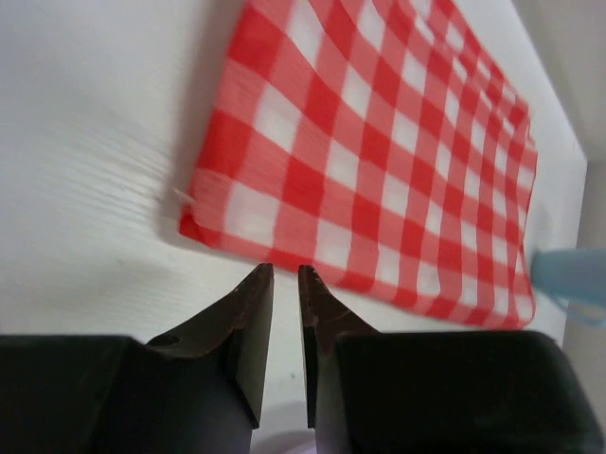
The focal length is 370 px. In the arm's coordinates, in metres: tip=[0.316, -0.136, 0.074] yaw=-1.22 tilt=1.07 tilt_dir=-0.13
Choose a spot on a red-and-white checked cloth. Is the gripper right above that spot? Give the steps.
Red-and-white checked cloth: pixel (369, 155)
Where the gripper would land: (211, 262)
Error right in the picture ≈ 0.118 m
Error up in the picture ≈ 0.072 m
Picture right, in the arm's axes = (cos(yaw), sin(yaw)) = (cos(-1.22), sin(-1.22)) = (0.344, -0.939)
Picture up, in the arm's axes = (-sin(yaw), cos(yaw)) = (0.939, 0.344)
Move = error right * picture right + error up * picture up = 0.118 * (0.344, -0.939) + 0.072 * (0.939, 0.344) = (0.108, -0.086) m
Goal = tip + move = (0.316, -0.136) + (0.108, -0.086) = (0.424, -0.222) m
Distance to move = sqrt(0.108^2 + (-0.086)^2) = 0.138 m
Lined up (within 0.02 m)? 0.138 >= 0.02, so no
